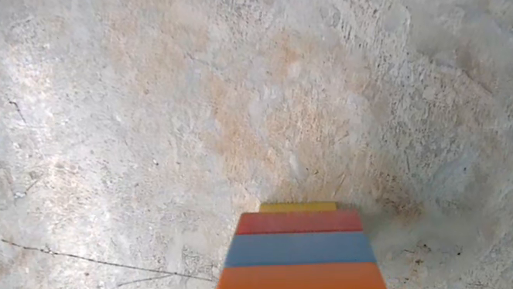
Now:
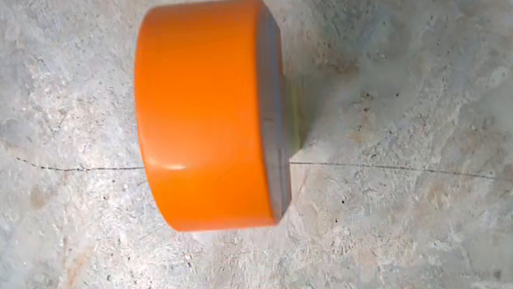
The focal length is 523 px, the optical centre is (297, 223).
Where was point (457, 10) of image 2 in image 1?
out of view
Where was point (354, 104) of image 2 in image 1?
[406, 253]
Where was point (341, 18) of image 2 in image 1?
[416, 151]
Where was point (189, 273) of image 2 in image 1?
out of view
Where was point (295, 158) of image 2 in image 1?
out of view
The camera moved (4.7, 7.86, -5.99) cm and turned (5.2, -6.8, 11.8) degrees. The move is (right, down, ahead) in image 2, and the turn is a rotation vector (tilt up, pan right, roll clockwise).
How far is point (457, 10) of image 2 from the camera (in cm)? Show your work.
In image 1: out of view, so can't triangulate
Depth ≈ 26.9 cm
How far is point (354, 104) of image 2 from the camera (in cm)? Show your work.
In image 1: (406, 253)
Lens distortion: small, but non-square pixels can throw off triangulation
Depth ≈ 27.9 cm
